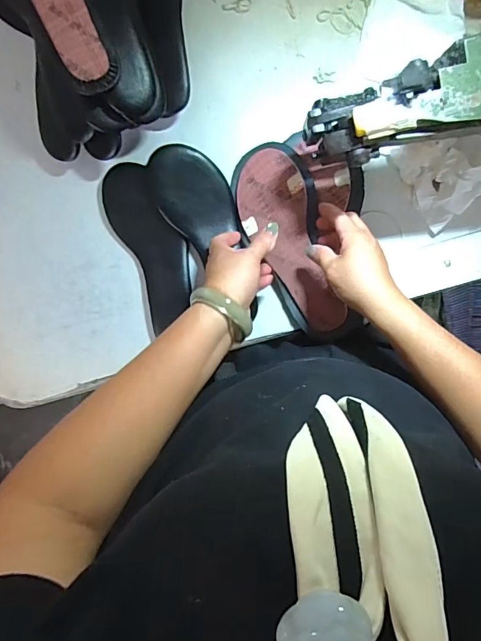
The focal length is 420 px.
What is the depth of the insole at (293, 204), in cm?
52.2
